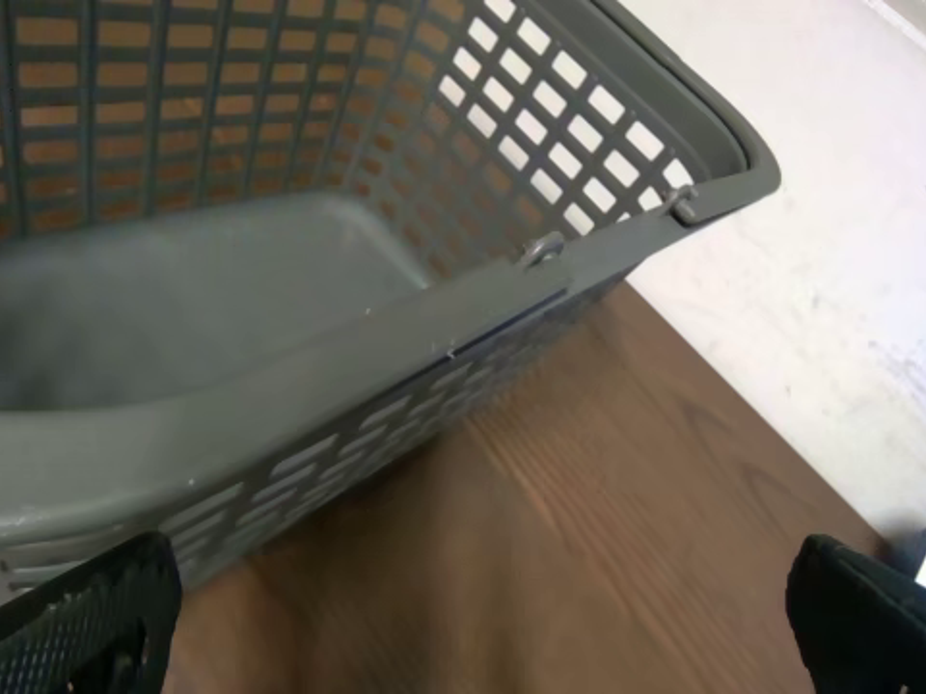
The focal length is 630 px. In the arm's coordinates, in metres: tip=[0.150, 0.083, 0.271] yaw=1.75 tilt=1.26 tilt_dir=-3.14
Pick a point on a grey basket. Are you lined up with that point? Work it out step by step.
Grey basket: pixel (502, 122)
Where the gripper would land if it went straight down: below the picture
Offset right in the picture ~ 0.064 m
Offset up in the picture ~ 0.372 m
Picture right, in the arm's axes = (cos(yaw), sin(yaw)) = (cos(1.75), sin(1.75)) = (-0.178, 0.984)
Picture up, in the arm's axes = (-sin(yaw), cos(yaw)) = (-0.984, -0.178)
Move = offset right * picture right + offset up * picture up = 0.064 * (-0.178, 0.984) + 0.372 * (-0.984, -0.178) = (-0.377, -0.003) m
Target = tip + move = (0.150, 0.083) + (-0.377, -0.003) = (-0.227, 0.080) m
Length of the move = sqrt((-0.377)**2 + (-0.003)**2) = 0.377 m
Lined up (within 0.02 m)? 0.377 >= 0.02, so no
